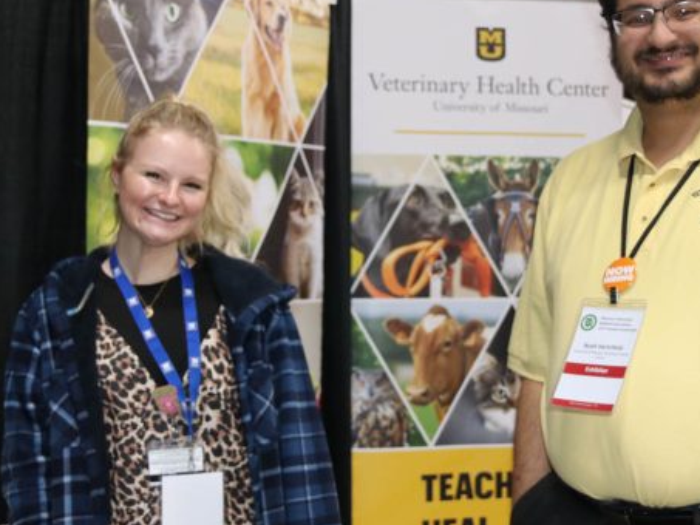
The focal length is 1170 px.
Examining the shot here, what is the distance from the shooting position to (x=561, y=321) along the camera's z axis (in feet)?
5.67

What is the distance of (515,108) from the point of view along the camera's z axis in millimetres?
3304

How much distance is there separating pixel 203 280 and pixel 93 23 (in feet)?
3.34

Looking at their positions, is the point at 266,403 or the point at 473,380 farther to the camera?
the point at 473,380

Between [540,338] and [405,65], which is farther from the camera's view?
[405,65]

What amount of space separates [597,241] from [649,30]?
32cm

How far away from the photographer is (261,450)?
75.2 inches

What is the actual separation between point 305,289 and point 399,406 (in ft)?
1.36

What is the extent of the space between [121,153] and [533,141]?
1.67m

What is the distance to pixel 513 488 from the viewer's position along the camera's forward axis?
183 centimetres

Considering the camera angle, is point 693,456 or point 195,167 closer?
point 693,456

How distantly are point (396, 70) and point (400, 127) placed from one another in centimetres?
16

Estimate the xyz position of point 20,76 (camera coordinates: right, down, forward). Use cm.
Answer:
(-76, -43, 279)

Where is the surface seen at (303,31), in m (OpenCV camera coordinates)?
(-0.12, -0.63, 3.20)

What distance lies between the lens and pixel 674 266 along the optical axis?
5.23 feet

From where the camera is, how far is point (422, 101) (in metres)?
3.25

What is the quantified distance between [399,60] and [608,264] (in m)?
1.66

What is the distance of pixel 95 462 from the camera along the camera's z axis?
71.9 inches

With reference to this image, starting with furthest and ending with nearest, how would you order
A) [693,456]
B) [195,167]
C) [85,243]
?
[85,243]
[195,167]
[693,456]

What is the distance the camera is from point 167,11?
288 cm

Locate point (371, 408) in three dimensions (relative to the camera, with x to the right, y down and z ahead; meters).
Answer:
(0.06, 0.40, 3.19)

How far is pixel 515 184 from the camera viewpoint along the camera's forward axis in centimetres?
331

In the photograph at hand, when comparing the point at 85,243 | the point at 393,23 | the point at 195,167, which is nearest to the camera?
the point at 195,167
